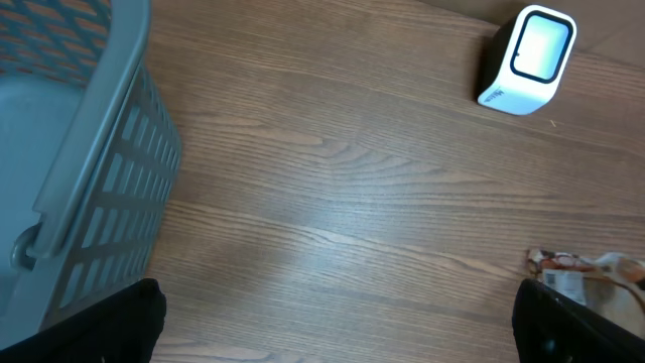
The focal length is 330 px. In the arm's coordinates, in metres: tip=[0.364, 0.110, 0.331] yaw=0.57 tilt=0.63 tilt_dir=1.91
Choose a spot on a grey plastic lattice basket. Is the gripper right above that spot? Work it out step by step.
Grey plastic lattice basket: at (91, 144)
Going straight down, the gripper lands at: (279, 248)
Gap right in the image: about -0.103 m
Gap up in the image: about 0.061 m
Image right, in the arm's axes = (cos(yaw), sin(yaw)) = (cos(0.57), sin(0.57)) = (0.842, 0.540)
Image up, in the arm's axes = (-sin(yaw), cos(yaw)) = (-0.540, 0.842)
Move = gap right * image right + gap up * image up = -0.103 * (0.842, 0.540) + 0.061 * (-0.540, 0.842) = (-0.120, -0.004) m
New position = tip + move = (0.364, 0.110) + (-0.120, -0.004) = (0.244, 0.106) m
Length of the move = sqrt((-0.120)^2 + (-0.004)^2) = 0.120 m
Lined up (within 0.02 m)? 0.120 >= 0.02, so no
